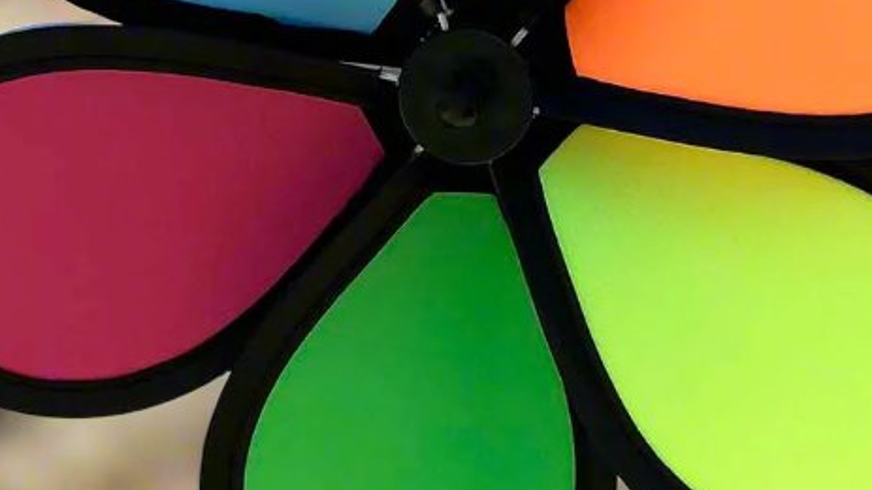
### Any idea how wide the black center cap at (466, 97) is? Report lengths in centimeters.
2.1 cm.

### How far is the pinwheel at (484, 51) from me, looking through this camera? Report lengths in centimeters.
41.9 cm.

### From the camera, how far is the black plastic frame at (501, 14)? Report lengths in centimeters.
43.6 cm.

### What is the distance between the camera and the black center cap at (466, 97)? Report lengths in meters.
0.419 m.

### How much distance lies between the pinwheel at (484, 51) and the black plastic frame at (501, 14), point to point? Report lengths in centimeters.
1.8 cm.

